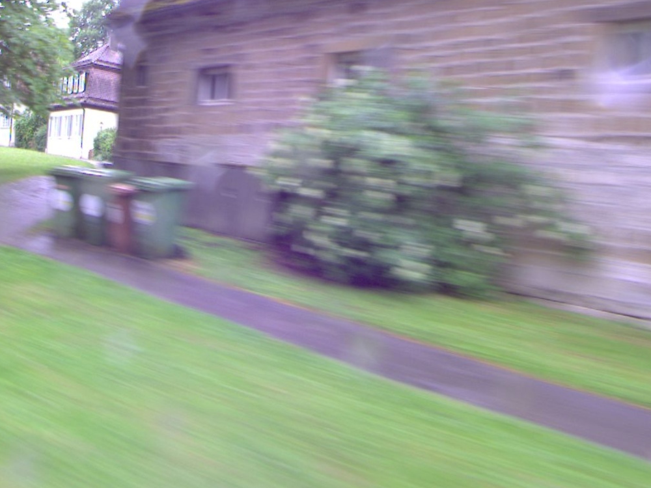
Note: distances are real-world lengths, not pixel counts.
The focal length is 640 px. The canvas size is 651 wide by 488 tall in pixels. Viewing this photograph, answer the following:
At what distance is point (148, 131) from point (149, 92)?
816 mm

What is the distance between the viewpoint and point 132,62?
43.9 feet

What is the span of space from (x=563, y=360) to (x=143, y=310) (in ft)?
12.4

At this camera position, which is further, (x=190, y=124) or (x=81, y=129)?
(x=81, y=129)

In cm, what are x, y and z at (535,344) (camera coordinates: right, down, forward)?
(190, 88, 626)

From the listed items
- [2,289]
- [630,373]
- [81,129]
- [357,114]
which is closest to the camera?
[630,373]

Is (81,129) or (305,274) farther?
(81,129)

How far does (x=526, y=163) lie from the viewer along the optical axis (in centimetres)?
833

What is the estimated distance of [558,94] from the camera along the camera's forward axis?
26.6 ft

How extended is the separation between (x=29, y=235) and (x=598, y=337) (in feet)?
25.9

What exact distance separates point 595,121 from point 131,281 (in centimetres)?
568

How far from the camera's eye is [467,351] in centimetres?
588

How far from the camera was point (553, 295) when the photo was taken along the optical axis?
818 centimetres

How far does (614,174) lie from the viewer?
7738mm

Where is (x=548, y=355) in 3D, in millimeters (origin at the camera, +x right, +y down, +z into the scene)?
(1904, 926, 5939)

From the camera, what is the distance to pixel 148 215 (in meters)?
8.25

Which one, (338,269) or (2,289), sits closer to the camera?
(2,289)

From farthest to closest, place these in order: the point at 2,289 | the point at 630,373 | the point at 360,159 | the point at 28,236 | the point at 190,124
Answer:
the point at 190,124 → the point at 28,236 → the point at 360,159 → the point at 2,289 → the point at 630,373

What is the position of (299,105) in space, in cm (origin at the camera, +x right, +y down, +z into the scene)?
(-43, -219, 1051)

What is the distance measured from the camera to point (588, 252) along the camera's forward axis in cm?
781

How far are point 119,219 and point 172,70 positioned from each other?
16.4 ft

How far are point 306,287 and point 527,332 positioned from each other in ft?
8.05

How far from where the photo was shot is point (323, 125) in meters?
8.63
